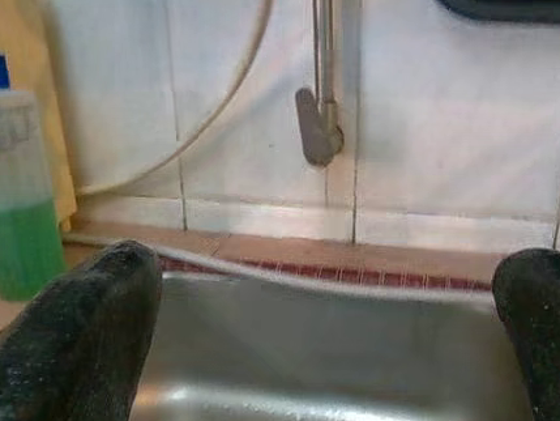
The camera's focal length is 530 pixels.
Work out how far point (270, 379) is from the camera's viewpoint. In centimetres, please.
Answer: 51 centimetres.
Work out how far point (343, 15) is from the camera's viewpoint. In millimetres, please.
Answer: 471 millimetres.
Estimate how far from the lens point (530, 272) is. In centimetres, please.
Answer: 9 centimetres.
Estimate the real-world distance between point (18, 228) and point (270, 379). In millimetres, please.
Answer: 269 millimetres.
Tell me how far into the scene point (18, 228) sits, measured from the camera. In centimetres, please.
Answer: 42 centimetres.
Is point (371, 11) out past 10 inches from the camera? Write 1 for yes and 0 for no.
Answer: 1
